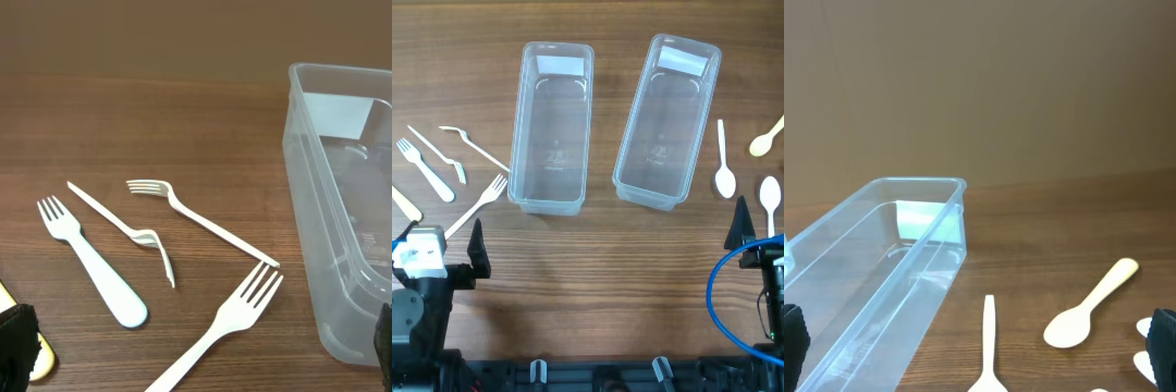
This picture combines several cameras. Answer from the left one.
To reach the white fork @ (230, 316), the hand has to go right.
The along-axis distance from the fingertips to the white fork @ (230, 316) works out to 5.0 in.
